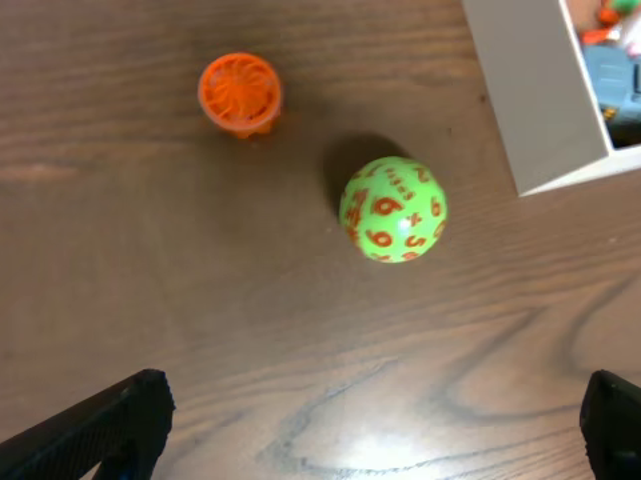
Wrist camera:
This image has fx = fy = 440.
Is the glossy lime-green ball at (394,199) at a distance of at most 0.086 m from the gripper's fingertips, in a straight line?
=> No
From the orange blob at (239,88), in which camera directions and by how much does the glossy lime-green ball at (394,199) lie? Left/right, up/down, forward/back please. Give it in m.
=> Right 0.099 m, down 0.076 m and back 0.039 m
